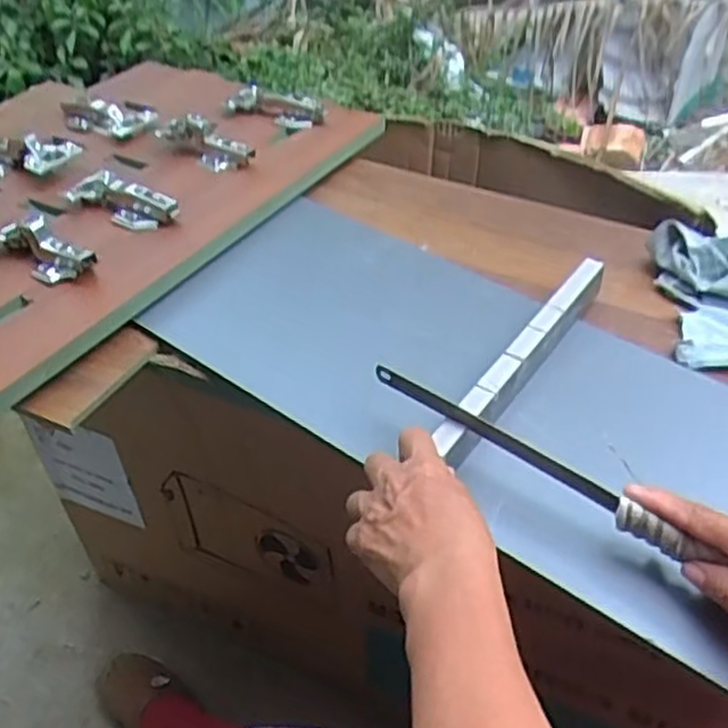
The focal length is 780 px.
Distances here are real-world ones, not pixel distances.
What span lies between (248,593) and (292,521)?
0.698ft

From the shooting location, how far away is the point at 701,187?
75.39 inches

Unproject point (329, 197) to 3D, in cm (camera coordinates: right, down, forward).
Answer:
(-3.7, -18.1, 84.2)

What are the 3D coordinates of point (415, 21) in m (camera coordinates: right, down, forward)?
(0.151, -0.999, 2.258)

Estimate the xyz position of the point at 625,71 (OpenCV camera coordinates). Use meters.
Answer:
(0.833, -0.934, 2.455)

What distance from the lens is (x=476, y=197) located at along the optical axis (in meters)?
0.811

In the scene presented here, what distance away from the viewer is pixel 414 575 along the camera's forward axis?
37.7 cm

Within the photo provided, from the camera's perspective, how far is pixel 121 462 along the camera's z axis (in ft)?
2.961

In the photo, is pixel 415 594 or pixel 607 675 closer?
pixel 415 594

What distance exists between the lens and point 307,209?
2.463ft

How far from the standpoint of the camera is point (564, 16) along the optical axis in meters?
2.325

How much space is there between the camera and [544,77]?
2269 millimetres

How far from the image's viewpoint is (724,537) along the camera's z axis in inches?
16.29

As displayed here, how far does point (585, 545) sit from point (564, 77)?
2107 mm

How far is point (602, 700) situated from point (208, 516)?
458 mm

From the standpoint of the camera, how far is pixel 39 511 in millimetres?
1284

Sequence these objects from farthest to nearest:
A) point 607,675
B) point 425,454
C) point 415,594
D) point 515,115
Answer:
point 515,115
point 607,675
point 425,454
point 415,594

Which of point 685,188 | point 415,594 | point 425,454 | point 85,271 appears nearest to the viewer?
point 415,594

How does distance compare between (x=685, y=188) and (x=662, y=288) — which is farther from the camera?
(x=685, y=188)

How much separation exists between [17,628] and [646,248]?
976mm

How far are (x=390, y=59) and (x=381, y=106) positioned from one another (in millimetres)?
285

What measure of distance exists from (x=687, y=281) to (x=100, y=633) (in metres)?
0.894

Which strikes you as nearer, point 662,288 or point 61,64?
point 662,288
